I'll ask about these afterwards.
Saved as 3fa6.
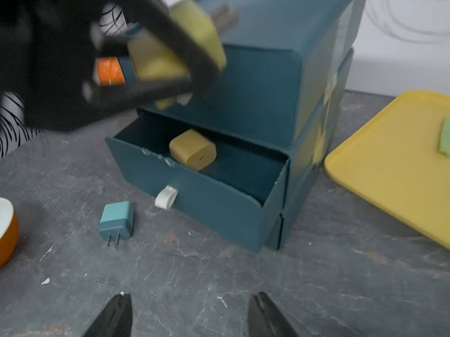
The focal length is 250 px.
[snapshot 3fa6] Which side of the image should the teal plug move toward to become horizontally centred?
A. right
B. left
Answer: A
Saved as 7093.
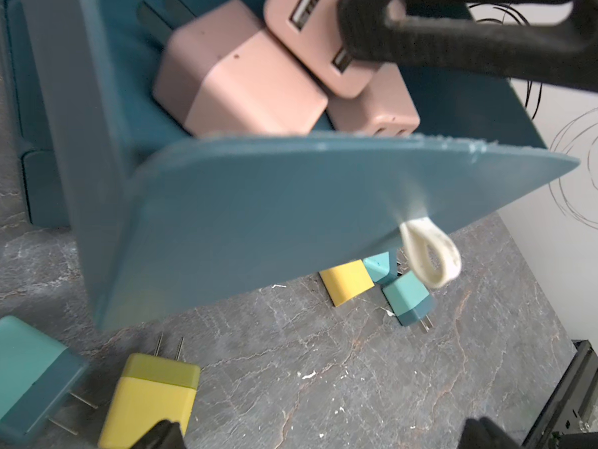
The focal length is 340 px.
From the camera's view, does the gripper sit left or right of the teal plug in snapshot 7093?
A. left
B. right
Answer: A
